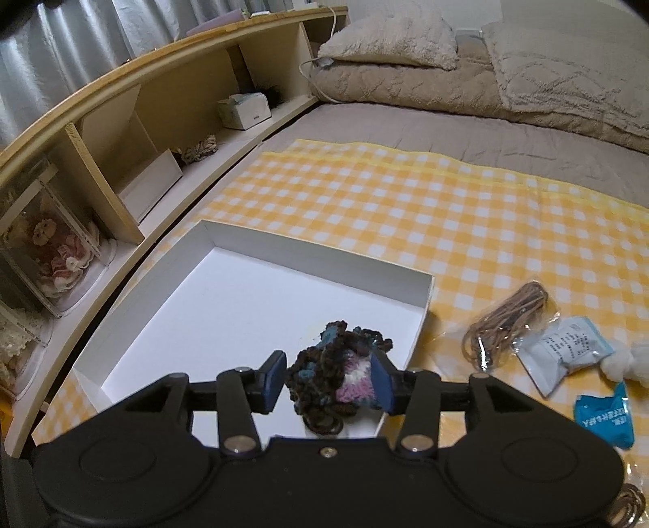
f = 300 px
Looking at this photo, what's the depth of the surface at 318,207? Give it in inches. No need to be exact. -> Around 17 in.
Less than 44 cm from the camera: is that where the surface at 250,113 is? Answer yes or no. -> no
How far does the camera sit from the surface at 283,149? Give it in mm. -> Roughly 595 mm from the viewpoint.
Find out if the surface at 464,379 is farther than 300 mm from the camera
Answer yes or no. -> no
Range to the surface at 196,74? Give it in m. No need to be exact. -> It's about 0.65 m away.
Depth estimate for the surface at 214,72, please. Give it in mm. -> 699 mm from the camera.
